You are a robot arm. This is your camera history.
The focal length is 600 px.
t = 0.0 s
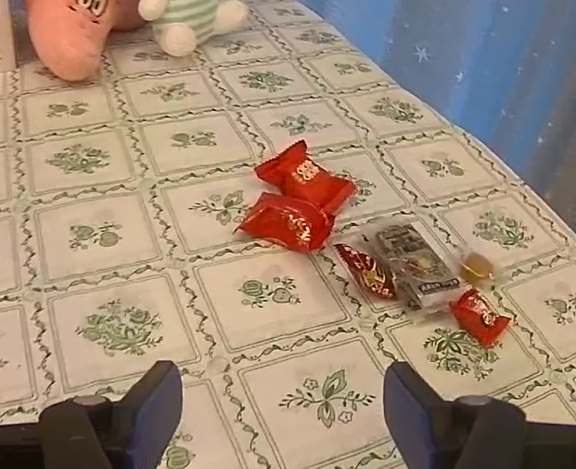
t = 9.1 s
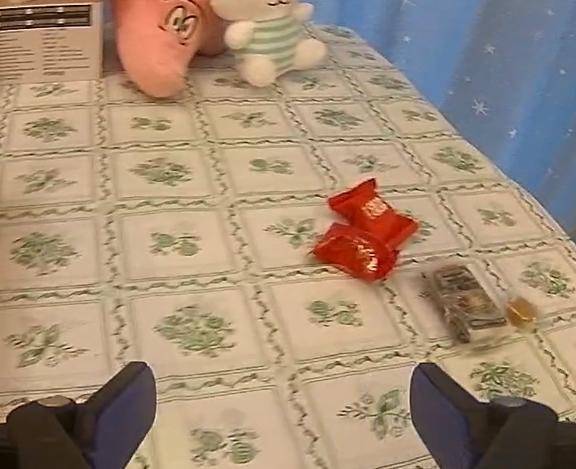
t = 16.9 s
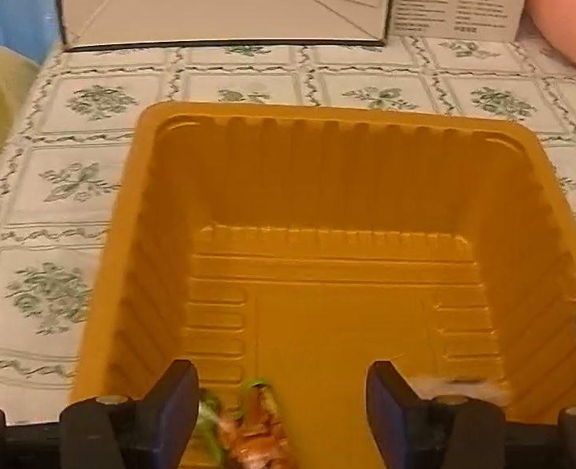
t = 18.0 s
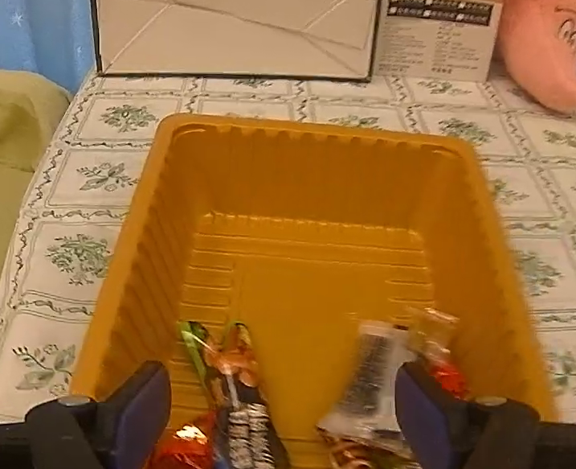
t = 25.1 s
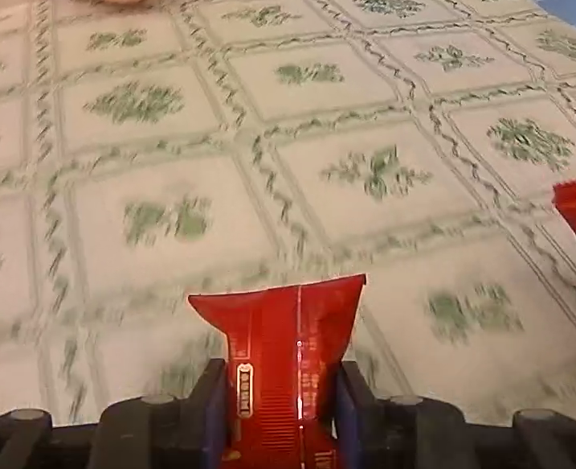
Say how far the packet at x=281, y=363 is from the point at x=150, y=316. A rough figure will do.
~9 cm.
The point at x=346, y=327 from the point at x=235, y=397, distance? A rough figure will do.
~4 cm.
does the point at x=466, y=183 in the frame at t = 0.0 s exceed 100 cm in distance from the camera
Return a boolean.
False
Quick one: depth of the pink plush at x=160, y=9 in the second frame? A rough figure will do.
~61 cm.
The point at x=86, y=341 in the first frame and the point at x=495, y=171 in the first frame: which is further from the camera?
The point at x=495, y=171 in the first frame.
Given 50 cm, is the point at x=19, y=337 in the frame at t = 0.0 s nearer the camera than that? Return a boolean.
True
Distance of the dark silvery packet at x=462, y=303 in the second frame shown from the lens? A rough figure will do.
~42 cm.
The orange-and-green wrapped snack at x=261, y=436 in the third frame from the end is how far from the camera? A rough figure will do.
~23 cm.
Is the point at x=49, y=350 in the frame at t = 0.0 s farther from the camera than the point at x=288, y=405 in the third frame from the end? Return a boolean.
True
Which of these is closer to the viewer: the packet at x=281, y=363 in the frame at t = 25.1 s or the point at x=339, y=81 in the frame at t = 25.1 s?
The packet at x=281, y=363 in the frame at t = 25.1 s.
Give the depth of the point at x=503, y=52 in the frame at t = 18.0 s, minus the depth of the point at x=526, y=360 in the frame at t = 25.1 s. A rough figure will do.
39 cm.
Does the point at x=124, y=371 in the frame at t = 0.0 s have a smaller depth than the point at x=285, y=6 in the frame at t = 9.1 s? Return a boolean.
True
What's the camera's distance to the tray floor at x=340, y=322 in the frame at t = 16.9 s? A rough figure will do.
~30 cm.
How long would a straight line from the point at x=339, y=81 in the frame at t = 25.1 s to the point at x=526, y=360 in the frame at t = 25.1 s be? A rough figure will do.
~19 cm.
